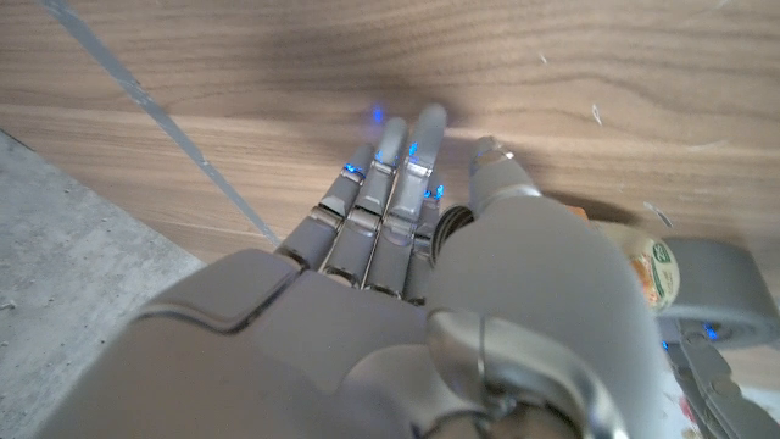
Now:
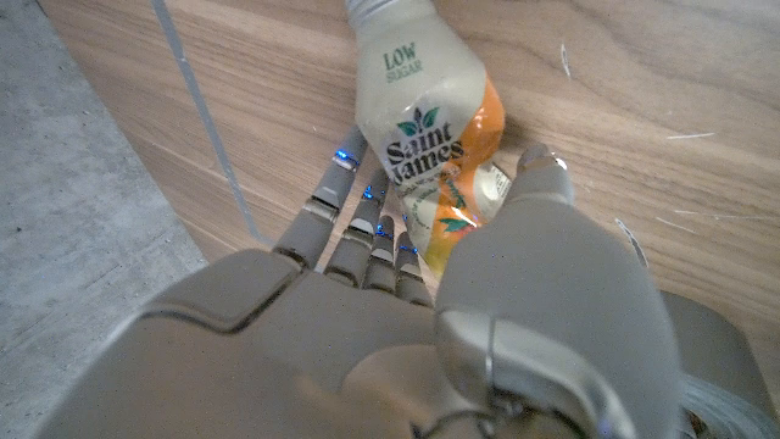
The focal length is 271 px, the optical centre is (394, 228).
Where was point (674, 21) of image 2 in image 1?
[692, 78]
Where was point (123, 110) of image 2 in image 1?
[139, 205]
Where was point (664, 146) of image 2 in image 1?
[685, 155]
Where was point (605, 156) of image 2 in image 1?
[634, 168]
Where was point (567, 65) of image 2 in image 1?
[598, 117]
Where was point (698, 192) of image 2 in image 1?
[714, 177]
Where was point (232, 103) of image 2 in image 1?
[263, 184]
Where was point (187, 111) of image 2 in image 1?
[213, 196]
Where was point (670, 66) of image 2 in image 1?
[689, 106]
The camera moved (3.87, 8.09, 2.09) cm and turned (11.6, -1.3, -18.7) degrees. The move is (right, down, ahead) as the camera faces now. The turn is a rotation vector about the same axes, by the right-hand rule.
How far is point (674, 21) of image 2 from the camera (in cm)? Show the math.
Same point in image 1: (692, 78)
Lens distortion: small, but non-square pixels can throw off triangulation
Depth by eye ≈ 10.2 cm
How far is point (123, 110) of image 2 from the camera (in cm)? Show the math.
Same point in image 1: (139, 205)
Lens distortion: small, but non-square pixels can throw off triangulation
Depth by eye ≈ 34.8 cm
